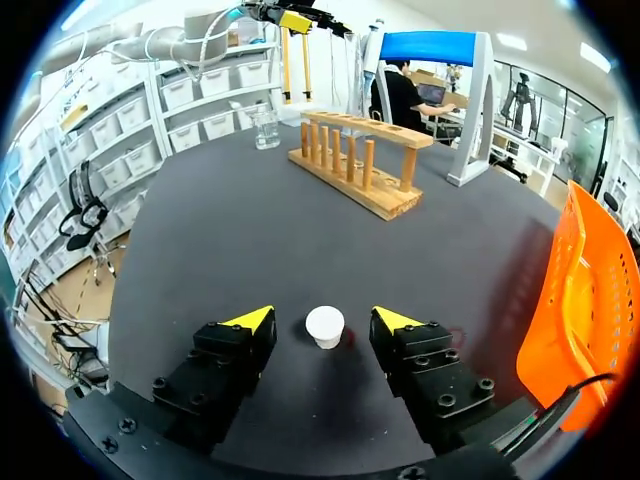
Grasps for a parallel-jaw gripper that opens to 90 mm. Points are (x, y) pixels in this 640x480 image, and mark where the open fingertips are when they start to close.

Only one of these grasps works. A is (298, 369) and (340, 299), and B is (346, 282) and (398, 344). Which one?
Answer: A

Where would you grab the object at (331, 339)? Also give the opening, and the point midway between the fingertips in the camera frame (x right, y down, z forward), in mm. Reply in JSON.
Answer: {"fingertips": [[292, 338], [359, 329]], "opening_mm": 43, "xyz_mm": [1, 65, 123]}

